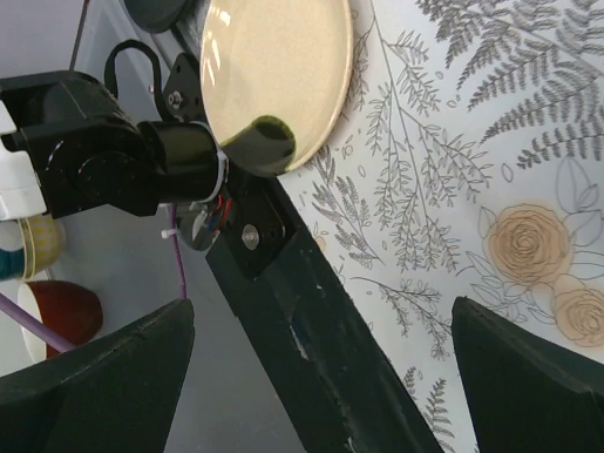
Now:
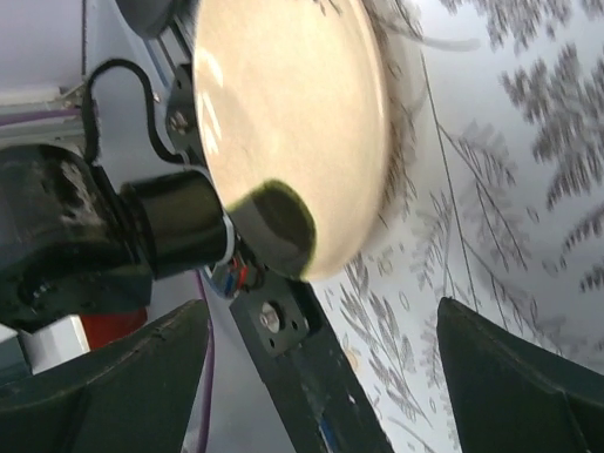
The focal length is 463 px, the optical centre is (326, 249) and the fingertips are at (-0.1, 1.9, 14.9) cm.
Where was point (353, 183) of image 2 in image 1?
[325, 96]
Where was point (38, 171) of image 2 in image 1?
[93, 86]
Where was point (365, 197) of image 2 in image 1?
[333, 103]
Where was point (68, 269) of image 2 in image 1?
[113, 148]
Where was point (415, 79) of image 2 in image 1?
[366, 16]
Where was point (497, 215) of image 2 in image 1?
[420, 83]
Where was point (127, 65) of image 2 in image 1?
[139, 47]
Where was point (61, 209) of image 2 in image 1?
[112, 108]
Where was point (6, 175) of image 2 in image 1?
[71, 82]
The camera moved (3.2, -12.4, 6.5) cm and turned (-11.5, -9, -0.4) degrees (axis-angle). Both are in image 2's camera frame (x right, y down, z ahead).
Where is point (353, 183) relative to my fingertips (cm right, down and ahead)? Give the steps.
Same point in image 1: (325, 96)
Lens distortion: small
With the camera's turn undone = (325, 96) rotated by (11.5, 9, 0.4) degrees = (404, -19)
Parallax in y = -19 - 183 = -202 px
Pixels from centre = -19 - 249 = -268 px
Depth = (focal length * move down - pixels from centre * move ahead) / parallax = (463 * (-12.4) - (-268) * 6.5) / (-202) = (-5741.2 - (-1742)) / (-202) = -3999.2 / (-202) = 19.8 cm
Right of the camera = (x - centre x) * depth / focal length = (353 - 326) * 19.8 / 463 = 1.2 cm
Down from the camera = (y - centre y) * depth / focal length = (183 - 249) * 19.8 / 463 = -2.8 cm
Offset = (right, down, depth) - fingertips = (1.2, -2.8, 19.8) - (-0.1, 1.9, 14.9) = (1.3, -4.7, 4.9) cm
If I closed now, would that point be between the fingertips? no
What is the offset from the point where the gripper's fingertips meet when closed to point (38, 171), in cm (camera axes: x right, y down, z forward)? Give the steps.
Same point in image 1: (93, 86)
Lens distortion: small
With the camera's turn undone = (93, 86) rotated by (11.5, 9, 0.4) degrees = (163, -14)
Parallax in y = -14 - 171 = -185 px
Pixels from centre = -14 - 249 = -263 px
Depth = (focal length * move down - pixels from centre * move ahead) / parallax = (463 * (-12.4) - (-263) * 6.5) / (-185) = (-5741.2 - (-1709.5)) / (-185) = -4031.7 / (-185) = 21.8 cm
Right of the camera ~ -13.8 cm
Down from the camera ~ -3.7 cm
Offset = (right, down, depth) - fingertips = (-13.8, -3.7, 21.8) - (-0.1, 1.9, 14.9) = (-13.7, -5.6, 6.9) cm
If I closed now, would that point be between the fingertips? no
